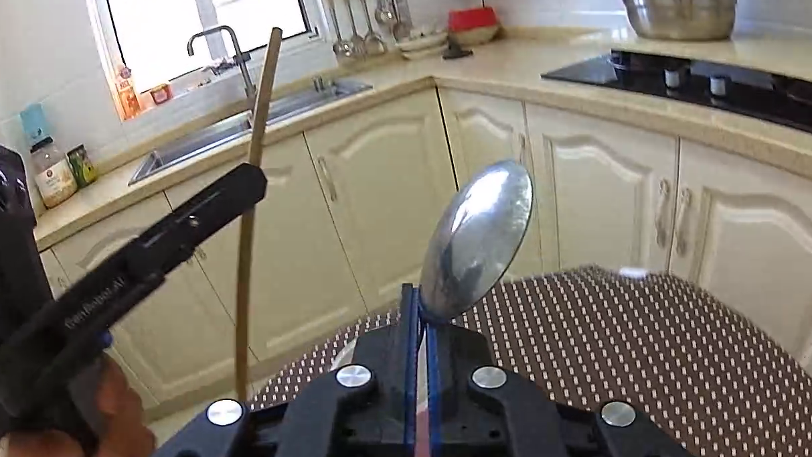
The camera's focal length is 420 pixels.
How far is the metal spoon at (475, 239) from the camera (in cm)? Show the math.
Physical size ≈ 4.8 cm
Endpoints: (431, 318), (520, 162)
Apparent size = √((520 - 431)² + (318 - 162)²) = 180 px
Depth = focal length × physical size / apparent size = 420 × 4.8 / 180 = 11.2 cm
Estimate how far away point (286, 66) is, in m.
1.509
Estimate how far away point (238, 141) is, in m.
1.010
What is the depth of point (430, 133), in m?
1.255
